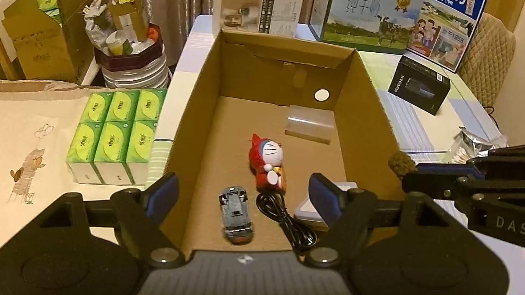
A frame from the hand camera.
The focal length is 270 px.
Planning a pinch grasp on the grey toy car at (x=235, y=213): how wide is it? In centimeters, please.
3.0
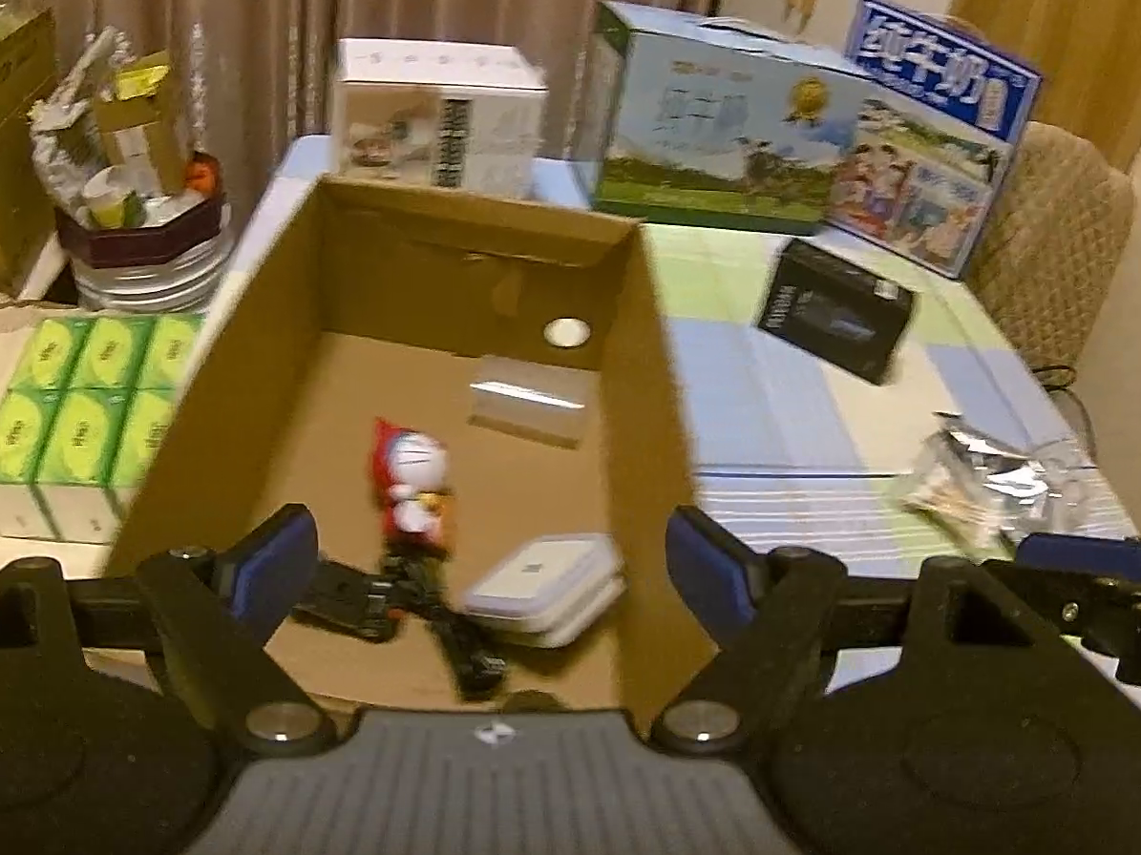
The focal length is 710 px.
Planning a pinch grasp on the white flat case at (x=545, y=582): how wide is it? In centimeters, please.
7.1
